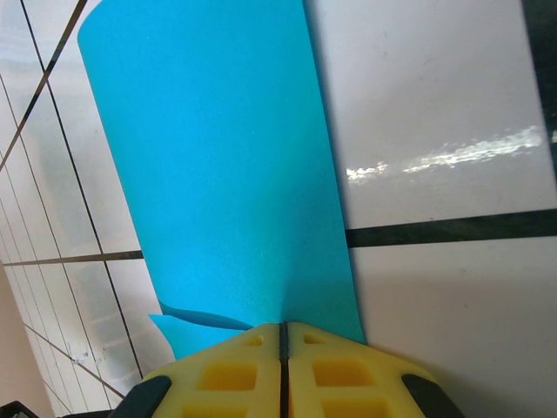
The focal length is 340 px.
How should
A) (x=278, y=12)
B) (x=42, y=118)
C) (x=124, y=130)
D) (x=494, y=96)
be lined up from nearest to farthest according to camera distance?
(x=494, y=96) < (x=278, y=12) < (x=124, y=130) < (x=42, y=118)

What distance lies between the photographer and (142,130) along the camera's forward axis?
118 millimetres

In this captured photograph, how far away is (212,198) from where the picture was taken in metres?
0.099

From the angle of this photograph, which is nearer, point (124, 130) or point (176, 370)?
point (176, 370)

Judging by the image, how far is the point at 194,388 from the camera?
0.198 feet

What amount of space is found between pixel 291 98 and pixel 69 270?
24.6cm

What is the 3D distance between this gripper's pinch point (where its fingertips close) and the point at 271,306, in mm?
9

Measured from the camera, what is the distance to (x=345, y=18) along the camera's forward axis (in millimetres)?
61

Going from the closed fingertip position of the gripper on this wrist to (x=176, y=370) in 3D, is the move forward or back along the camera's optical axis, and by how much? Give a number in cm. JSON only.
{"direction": "back", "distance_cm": 2.7}

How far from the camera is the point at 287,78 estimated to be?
0.072 metres

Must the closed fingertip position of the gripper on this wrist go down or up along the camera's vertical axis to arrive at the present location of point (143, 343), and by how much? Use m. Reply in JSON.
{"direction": "down", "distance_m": 0.034}

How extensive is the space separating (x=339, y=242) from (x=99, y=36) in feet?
0.377

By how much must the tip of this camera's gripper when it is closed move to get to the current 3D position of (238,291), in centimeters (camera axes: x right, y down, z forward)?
(-1.4, -1.1, 1.1)

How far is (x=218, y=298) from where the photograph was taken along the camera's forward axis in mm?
113

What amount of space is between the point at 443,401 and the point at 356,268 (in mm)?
28

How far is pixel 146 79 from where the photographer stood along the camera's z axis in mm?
108

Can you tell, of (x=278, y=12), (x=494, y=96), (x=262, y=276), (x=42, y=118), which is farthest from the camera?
(x=42, y=118)

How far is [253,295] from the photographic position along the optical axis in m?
0.099

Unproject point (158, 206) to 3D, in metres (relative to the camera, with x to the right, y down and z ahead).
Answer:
(-0.043, -0.002, 0.125)

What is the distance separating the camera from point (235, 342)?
77 millimetres

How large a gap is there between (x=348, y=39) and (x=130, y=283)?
0.505 ft

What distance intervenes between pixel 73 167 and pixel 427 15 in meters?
0.189

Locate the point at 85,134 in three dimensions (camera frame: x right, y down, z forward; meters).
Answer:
(-0.091, -0.037, 0.161)

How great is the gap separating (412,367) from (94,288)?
8.24 inches

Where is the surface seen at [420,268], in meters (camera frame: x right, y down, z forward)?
(0.026, 0.010, 0.063)
